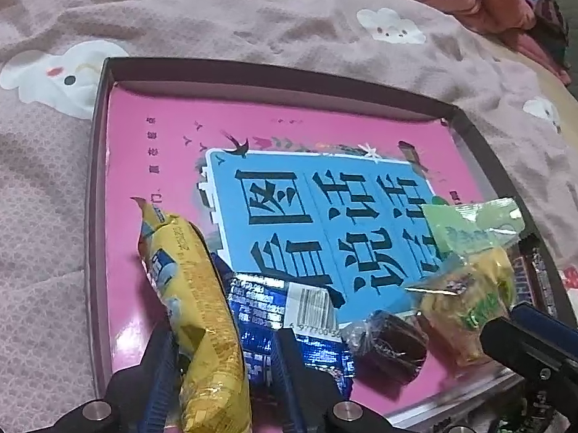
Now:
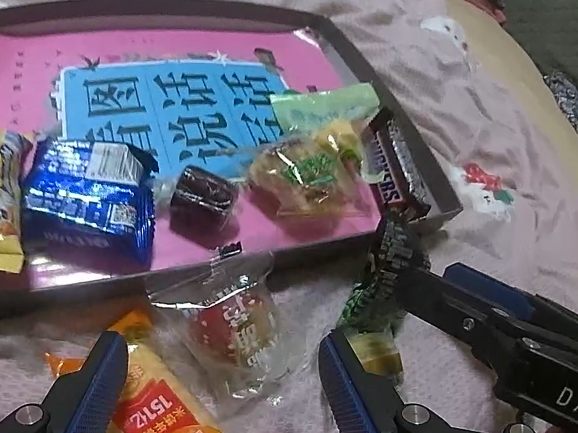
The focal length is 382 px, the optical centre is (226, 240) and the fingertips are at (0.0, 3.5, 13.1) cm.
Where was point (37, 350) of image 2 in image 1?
out of view
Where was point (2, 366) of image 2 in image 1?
out of view
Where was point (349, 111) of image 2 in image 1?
[496, 231]
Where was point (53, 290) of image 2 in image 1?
out of view
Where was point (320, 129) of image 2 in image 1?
[477, 255]
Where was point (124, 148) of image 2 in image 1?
[324, 294]
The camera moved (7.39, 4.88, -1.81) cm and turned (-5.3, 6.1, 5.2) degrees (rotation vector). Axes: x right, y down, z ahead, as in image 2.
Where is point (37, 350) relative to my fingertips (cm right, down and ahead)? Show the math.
Match in image 1: out of view, so can't triangulate
Depth ≈ 13.7 cm
Right of the camera ≈ -7.7 cm
Down from the camera ≈ 4.4 cm
From the fingertips = (right, down, depth) − fingertips = (-7.7, 4.4, 13.7) − (0.0, 3.5, 13.1) = (-7.7, 0.9, 0.6) cm
Is that point where the fingertips would close? no
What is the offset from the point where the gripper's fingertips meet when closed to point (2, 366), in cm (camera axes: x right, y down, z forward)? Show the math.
Match in image 1: out of view, so can't triangulate
Depth ≈ 13.0 cm
Right of the camera ≈ -9.2 cm
Down from the camera ≈ 5.1 cm
From the fingertips = (right, down, depth) − fingertips = (-9.2, 5.1, 13.0) − (0.0, 3.5, 13.1) = (-9.2, 1.6, -0.1) cm
Is that point where the fingertips would close? no
